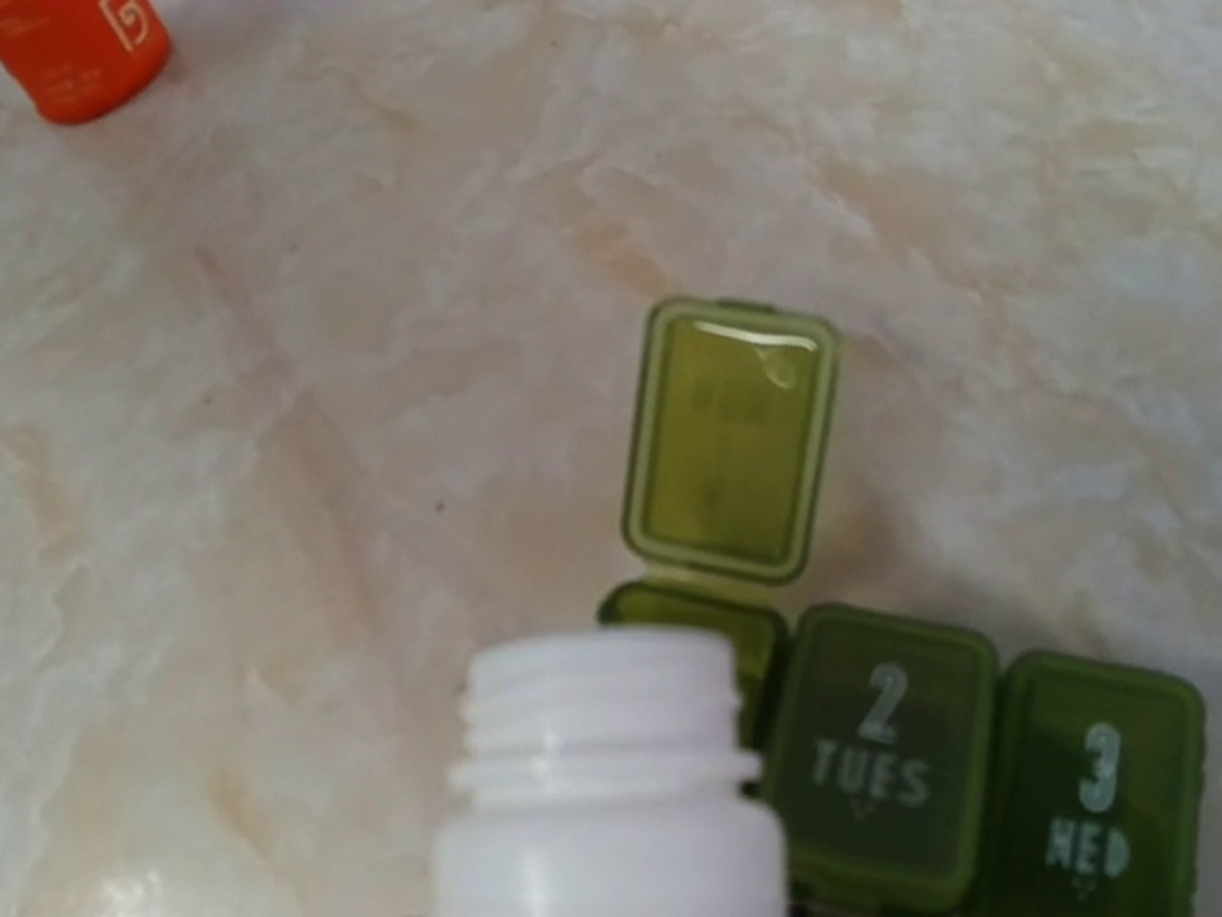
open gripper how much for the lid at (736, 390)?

2.8 centimetres.

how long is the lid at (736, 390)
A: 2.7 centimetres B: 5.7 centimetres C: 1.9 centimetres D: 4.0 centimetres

D

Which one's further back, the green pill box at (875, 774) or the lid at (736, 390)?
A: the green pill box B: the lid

B

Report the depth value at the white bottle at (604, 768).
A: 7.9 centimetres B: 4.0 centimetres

A

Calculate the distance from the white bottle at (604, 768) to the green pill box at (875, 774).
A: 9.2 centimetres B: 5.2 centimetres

B

